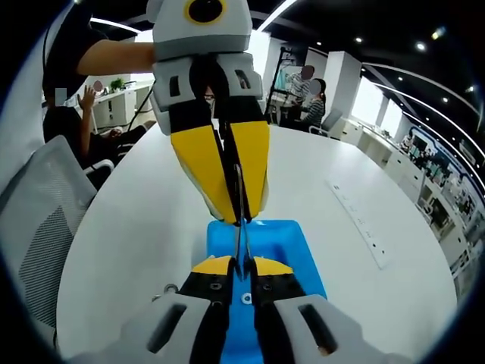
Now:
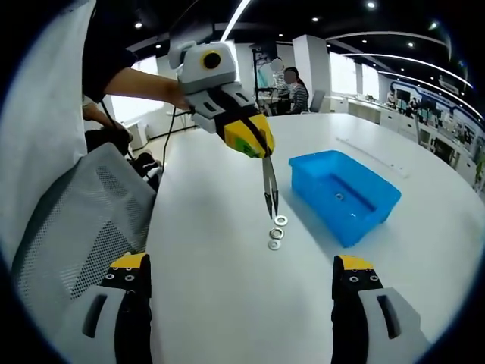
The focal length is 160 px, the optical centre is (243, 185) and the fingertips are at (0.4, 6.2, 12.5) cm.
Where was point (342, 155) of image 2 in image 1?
[298, 228]
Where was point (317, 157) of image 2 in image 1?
[269, 227]
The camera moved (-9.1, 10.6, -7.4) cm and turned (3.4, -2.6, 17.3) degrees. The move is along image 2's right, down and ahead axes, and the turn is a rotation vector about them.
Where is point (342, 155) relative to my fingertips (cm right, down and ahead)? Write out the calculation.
Same point in image 1: (298, 228)
Lens distortion: too large to triangulate
Depth ≈ 26.5 cm
Right of the camera ≈ 19.1 cm
Down from the camera ≈ -5.9 cm
Offset = (right, down, depth) - fingertips = (19.1, -5.9, 26.5) - (0.4, 6.2, 12.5) = (18.7, -12.1, 14.0) cm
Would closing now pinch that exact spot? no
